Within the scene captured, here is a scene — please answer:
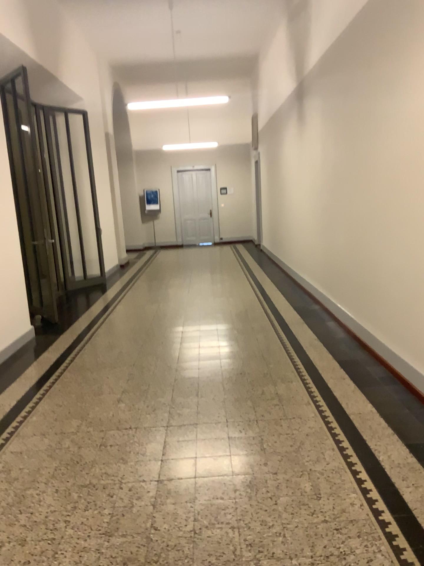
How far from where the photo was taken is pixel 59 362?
459 cm

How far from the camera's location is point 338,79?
4777 mm

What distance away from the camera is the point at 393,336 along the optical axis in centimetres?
370

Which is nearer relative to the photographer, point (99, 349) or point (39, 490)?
point (39, 490)

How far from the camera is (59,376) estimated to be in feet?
13.7

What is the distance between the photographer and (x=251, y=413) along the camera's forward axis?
322cm

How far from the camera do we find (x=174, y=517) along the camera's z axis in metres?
2.21

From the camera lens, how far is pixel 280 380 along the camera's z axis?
12.4 feet

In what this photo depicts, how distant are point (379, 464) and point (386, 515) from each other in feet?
1.30

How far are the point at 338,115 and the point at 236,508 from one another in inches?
157

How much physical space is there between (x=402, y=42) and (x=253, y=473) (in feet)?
9.92

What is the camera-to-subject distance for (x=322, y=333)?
480 cm

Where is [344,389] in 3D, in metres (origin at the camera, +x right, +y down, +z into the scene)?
(0.99, 0.83, 3.47)

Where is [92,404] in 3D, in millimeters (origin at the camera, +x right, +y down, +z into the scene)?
(-885, 955, 3490)

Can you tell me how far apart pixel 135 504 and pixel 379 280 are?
260cm

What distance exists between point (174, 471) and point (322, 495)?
804 mm

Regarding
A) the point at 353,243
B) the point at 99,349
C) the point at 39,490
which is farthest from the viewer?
the point at 99,349

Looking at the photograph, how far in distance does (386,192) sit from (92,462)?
2.85m

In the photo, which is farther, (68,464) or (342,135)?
(342,135)

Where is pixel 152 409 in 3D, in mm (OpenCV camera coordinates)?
(-423, 953, 3367)

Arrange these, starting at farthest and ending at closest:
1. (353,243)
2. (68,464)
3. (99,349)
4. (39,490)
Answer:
(99,349) → (353,243) → (68,464) → (39,490)

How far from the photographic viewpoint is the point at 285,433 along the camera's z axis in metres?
2.91
